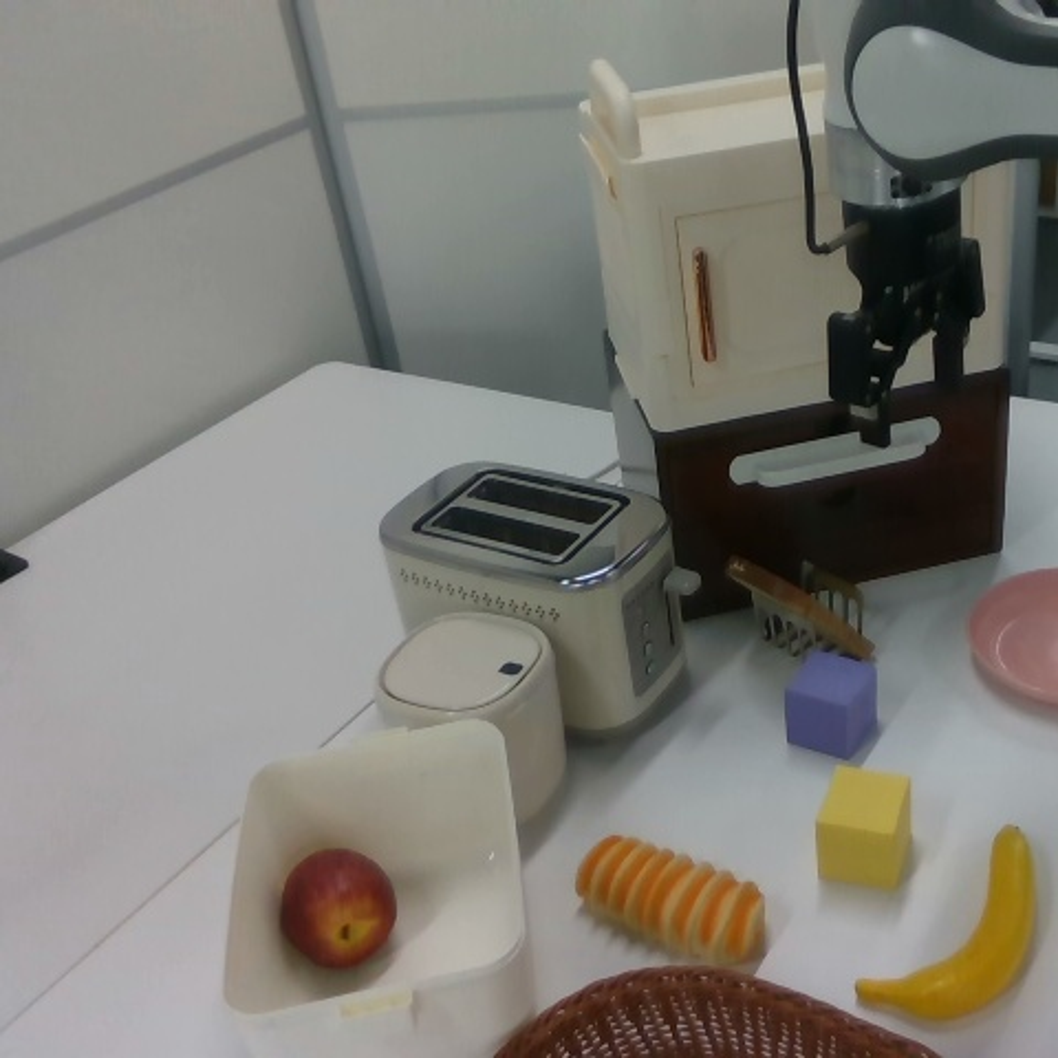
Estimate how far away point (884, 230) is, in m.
0.830
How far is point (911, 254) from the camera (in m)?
0.837
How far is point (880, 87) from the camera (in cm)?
66.5
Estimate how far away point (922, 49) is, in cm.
64.6
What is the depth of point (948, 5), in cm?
64.2
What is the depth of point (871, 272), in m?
0.852
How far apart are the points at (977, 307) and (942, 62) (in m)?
0.316
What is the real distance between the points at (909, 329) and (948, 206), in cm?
8.5
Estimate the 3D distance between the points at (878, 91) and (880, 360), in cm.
24.0
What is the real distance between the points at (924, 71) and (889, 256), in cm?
19.8
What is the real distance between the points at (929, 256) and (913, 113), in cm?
18.4
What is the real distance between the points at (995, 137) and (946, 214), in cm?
17.6
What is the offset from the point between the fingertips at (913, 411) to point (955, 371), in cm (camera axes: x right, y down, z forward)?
3.2, -3.0, 1.4
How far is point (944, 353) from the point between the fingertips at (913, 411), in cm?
5.0
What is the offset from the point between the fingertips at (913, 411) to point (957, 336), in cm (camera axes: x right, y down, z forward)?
3.1, -5.3, 0.1
